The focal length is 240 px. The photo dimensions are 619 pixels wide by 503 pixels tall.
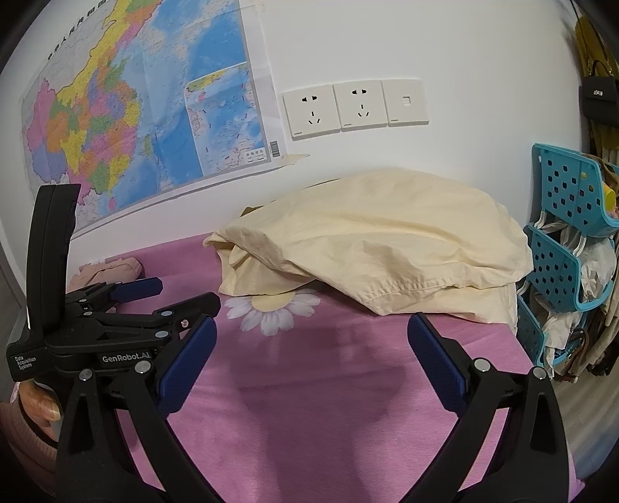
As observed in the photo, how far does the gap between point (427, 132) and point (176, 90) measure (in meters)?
0.466

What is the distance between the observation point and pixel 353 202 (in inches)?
11.26

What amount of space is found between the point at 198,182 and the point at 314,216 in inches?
10.28

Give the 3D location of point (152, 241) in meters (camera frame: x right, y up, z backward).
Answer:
(-0.353, 0.030, -0.451)

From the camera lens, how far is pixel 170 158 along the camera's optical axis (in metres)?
0.374

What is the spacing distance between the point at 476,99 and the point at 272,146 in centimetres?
41.1

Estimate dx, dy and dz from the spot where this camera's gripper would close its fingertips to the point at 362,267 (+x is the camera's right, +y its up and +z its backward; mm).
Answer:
(43, 26, -70)

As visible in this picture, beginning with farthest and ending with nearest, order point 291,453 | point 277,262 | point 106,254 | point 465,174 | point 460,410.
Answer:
point 106,254 → point 465,174 → point 277,262 → point 291,453 → point 460,410

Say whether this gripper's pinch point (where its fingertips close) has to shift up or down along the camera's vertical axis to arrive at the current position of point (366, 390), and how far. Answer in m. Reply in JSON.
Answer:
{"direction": "down", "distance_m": 0.069}

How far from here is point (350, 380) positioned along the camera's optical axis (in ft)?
0.567

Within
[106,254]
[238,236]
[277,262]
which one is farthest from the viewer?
[106,254]

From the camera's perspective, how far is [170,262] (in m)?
0.443

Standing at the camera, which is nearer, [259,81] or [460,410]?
[460,410]

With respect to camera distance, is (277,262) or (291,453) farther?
(277,262)

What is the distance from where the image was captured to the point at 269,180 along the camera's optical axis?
15.67 inches

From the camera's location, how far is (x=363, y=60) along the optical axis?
0.297m

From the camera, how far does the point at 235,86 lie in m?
0.320

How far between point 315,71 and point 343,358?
0.412 m

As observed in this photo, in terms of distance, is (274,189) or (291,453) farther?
(274,189)

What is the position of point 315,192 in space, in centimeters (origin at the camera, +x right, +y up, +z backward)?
(0.8, 9.4, -35.1)

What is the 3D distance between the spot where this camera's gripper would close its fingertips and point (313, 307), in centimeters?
13.8

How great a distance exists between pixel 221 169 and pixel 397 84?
34.8 centimetres

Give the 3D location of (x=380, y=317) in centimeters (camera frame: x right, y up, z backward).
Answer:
(7.1, -6.3, -22.9)

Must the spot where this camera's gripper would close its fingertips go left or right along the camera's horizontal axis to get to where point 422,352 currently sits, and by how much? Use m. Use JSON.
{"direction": "right", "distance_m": 0.046}

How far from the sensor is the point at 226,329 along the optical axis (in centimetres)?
25.6

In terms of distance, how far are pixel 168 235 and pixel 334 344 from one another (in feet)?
1.374

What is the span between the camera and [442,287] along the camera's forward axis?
0.574 ft
